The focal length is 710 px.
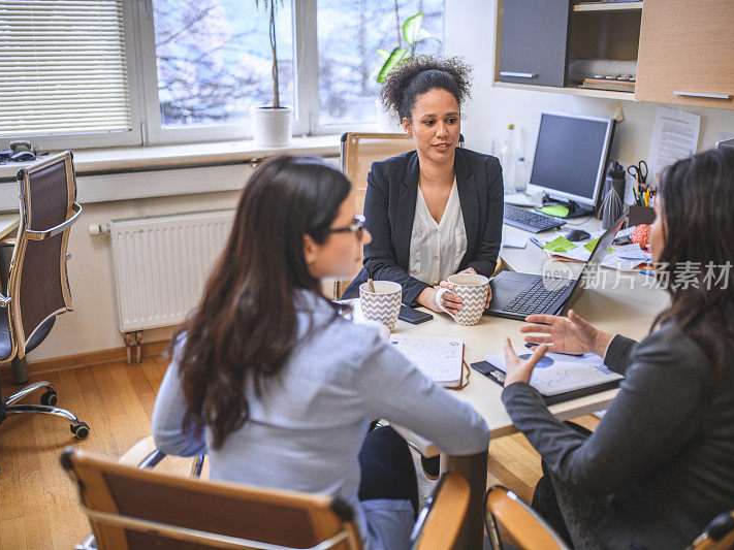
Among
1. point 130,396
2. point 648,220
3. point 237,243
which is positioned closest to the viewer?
point 237,243

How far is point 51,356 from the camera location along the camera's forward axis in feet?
10.7

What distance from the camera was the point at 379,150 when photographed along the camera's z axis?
2690 mm

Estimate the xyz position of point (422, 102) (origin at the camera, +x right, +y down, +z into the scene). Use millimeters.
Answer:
(173, -535, 2219)

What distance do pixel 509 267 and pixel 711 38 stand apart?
0.88 metres

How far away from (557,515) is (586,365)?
1.04 ft

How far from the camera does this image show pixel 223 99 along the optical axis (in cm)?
352

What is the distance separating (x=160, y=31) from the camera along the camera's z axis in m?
3.29

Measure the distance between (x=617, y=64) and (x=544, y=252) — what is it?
76cm

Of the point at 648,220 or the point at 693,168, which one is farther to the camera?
the point at 648,220

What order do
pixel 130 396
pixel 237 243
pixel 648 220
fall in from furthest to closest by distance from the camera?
1. pixel 130 396
2. pixel 648 220
3. pixel 237 243

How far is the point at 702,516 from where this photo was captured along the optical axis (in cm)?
113

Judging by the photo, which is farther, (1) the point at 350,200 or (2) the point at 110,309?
(2) the point at 110,309

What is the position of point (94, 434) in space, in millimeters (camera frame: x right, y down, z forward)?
(-1059, 622, 2763)

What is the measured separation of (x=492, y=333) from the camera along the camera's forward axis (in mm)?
1698

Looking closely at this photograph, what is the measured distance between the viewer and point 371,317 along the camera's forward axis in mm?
1682

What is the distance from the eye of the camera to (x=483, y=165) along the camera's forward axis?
2300 mm

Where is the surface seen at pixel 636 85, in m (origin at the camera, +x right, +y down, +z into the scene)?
(0.88, -0.62, 2.34)

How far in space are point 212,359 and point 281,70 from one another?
277 cm

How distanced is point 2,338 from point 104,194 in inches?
34.1

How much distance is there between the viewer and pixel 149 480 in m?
0.92

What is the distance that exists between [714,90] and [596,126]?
801mm

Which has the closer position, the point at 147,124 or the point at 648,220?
the point at 648,220
